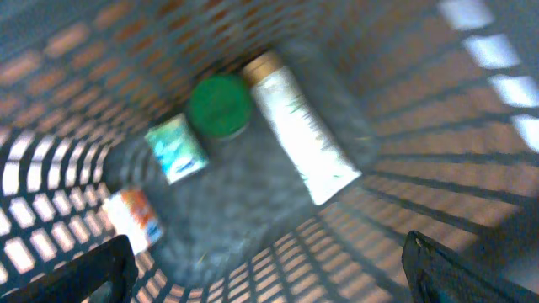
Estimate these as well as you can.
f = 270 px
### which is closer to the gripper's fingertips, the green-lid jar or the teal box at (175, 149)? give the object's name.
green-lid jar

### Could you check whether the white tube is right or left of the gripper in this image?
right

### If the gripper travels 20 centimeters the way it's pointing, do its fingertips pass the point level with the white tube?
No.

